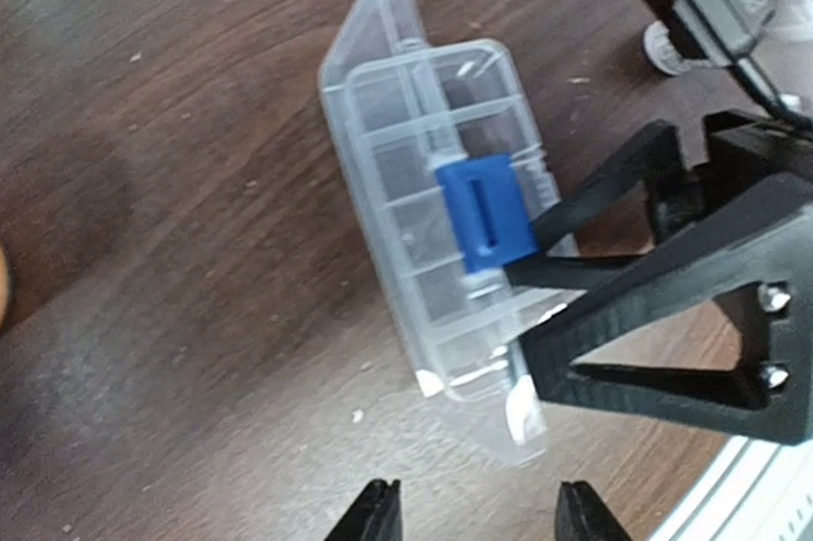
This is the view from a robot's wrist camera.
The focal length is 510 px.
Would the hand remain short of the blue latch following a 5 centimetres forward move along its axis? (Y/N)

Y

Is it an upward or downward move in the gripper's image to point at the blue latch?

up

